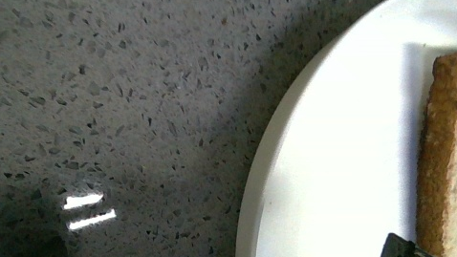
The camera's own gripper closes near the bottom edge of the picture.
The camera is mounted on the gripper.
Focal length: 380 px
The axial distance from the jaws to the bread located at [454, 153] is 56 mm.
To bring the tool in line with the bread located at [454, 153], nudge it right.
